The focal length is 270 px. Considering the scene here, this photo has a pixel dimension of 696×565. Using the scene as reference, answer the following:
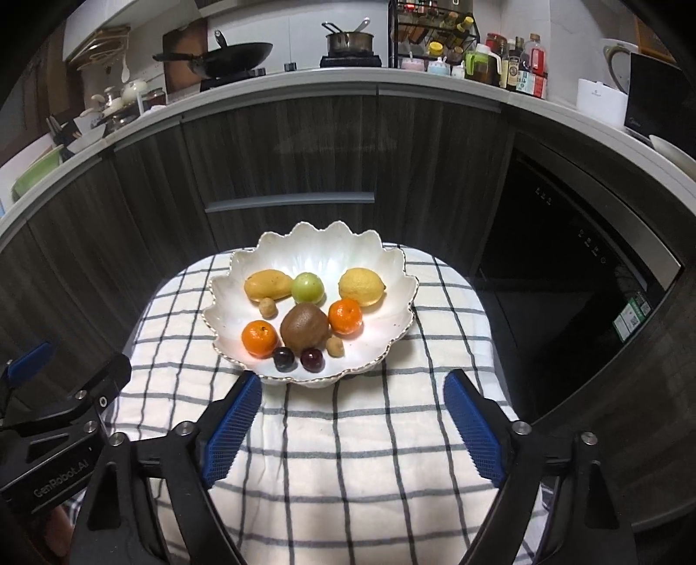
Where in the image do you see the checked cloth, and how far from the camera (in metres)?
[348,456], 0.256 metres

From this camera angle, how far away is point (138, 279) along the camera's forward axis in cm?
88.7

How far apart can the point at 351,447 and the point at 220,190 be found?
855mm

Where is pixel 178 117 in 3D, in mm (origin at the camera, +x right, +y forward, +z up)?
(-539, 556, 561)

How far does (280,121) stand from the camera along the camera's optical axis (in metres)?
0.62

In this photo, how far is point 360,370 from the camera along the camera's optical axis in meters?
0.27

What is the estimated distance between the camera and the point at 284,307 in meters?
0.40

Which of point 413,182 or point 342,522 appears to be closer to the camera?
point 342,522

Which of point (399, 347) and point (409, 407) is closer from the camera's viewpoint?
point (409, 407)

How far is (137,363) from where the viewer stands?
12.76 inches

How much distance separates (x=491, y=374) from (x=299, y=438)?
25.8cm

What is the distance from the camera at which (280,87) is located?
0.53 meters

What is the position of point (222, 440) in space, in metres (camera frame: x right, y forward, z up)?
(-0.042, 0.070, -0.045)

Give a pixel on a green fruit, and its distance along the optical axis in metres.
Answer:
(308, 288), 0.373 metres

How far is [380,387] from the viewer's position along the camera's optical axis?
0.32m

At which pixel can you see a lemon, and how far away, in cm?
(362, 286), 35.7 cm

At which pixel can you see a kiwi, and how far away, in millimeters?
(305,327), 318 millimeters

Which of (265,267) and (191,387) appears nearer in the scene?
(191,387)

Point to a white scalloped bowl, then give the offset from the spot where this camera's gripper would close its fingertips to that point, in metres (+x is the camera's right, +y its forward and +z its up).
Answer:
(383, 261), offset (0.046, 0.275, 0.093)

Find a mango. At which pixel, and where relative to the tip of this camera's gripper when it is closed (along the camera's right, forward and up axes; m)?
(268, 285), offset (-0.125, 0.255, 0.056)

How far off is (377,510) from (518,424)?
229 mm

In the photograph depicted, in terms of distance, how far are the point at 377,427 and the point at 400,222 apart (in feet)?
2.36

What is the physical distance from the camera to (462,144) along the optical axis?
0.65 metres
